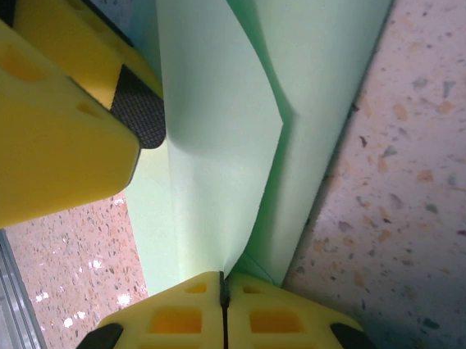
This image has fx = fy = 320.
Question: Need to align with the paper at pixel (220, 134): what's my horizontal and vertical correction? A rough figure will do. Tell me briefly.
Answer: Just 2 millimetres to the left and 42 millimetres up.

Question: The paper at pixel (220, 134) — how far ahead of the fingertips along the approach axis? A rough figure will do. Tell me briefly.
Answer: Looks like 16 millimetres.

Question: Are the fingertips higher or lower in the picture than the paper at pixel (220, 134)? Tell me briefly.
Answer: In the picture, the fingertips appear lower than the paper at pixel (220, 134).

